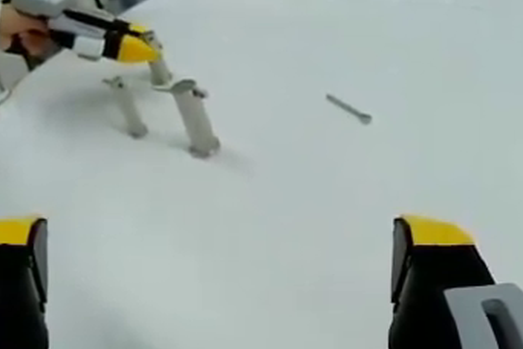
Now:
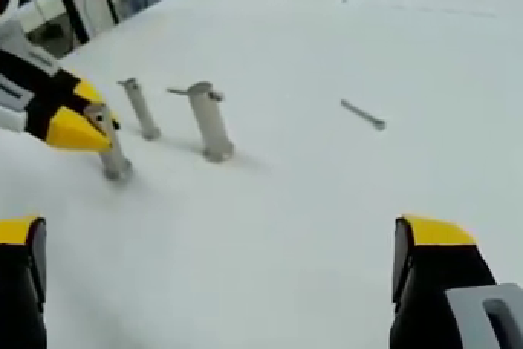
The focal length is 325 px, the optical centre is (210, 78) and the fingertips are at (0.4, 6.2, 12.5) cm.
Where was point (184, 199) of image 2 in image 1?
[170, 196]
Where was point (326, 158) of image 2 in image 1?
[312, 153]
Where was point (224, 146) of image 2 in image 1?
[209, 142]
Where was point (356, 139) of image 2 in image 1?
[342, 133]
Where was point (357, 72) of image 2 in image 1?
[342, 67]
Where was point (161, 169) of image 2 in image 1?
[148, 166]
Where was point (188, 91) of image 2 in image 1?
[173, 88]
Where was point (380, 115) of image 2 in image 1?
[365, 109]
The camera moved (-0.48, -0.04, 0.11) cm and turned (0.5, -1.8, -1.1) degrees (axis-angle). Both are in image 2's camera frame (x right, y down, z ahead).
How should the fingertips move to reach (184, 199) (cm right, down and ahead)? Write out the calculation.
Match in image 1: (170, 196)
Lens distortion: small
Without the rotation = (170, 196) rotated by (-0.5, 1.8, 1.1) degrees = (178, 198)
Shift in x = 178 - 184 = -6 px, too small to triangulate
Depth ≈ 23.3 cm
Right of the camera ≈ -2.0 cm
Down from the camera ≈ 9.1 cm
Offset = (right, down, depth) - fingertips = (-2.0, 9.1, 23.3) - (0.4, 6.2, 12.5) = (-2.4, 2.9, 10.8) cm
Between the fingers? no
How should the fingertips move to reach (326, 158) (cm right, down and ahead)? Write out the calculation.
Match in image 1: (312, 153)
Lens distortion: small
Without the rotation = (312, 153) rotated by (-0.5, 1.8, 1.1) degrees = (322, 159)
Shift in x = 322 - 326 = -4 px, too small to triangulate
Depth ≈ 23.1 cm
Right of the camera ≈ 8.8 cm
Down from the camera ≈ 6.0 cm
Offset = (right, down, depth) - fingertips = (8.8, 6.0, 23.1) - (0.4, 6.2, 12.5) = (8.4, -0.2, 10.6) cm
Between the fingers? no
